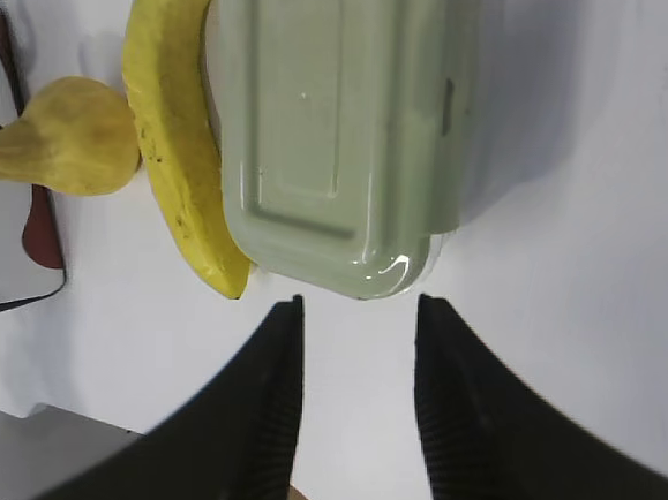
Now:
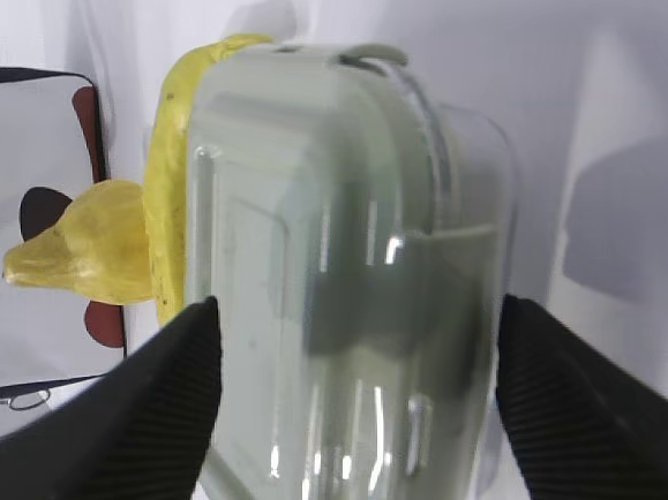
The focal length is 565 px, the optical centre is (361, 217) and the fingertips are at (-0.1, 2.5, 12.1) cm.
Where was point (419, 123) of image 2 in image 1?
out of view
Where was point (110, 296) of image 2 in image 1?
[81, 184]
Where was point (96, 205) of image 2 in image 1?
[63, 94]
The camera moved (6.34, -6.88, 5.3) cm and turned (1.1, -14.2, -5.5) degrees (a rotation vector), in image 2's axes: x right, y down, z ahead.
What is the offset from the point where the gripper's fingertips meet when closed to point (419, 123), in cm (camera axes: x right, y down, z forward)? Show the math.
In image 1: out of view, so can't triangulate
Depth: about 10.7 cm
Right of the camera = (x - centre x) * depth / focal length = (419 - 361) * 10.7 / 565 = 1.1 cm
Down from the camera = (y - centre y) * depth / focal length = (123 - 217) * 10.7 / 565 = -1.8 cm
Offset = (right, down, depth) - fingertips = (1.1, -1.8, 10.7) - (-0.1, 2.5, 12.1) = (1.2, -4.3, -1.4) cm
Between the fingers? no
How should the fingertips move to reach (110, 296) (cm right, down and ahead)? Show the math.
In image 1: (81, 184)
Lens distortion: small
With the camera's turn undone = (81, 184) rotated by (-1.1, 14.2, 5.5) degrees = (243, 179)
Shift in x = 243 - 110 = 133 px
Pixels from centre = 243 - 361 = -118 px
Depth = (focal length * move right - pixels from centre * move ahead) / shift = (565 * 6.34 - (-118) * 5.3) / 133 = (3582.1 - (-625.4)) / 133 = 4207.5 / 133 = 31.6 cm
Right of the camera = (x - centre x) * depth / focal length = (110 - 361) * 31.6 / 565 = -14.0 cm
Down from the camera = (y - centre y) * depth / focal length = (296 - 217) * 31.6 / 565 = 4.4 cm
Offset = (right, down, depth) - fingertips = (-14.0, 4.4, 31.6) - (-0.1, 2.5, 12.1) = (-13.9, 1.9, 19.5) cm
Between the fingers? no
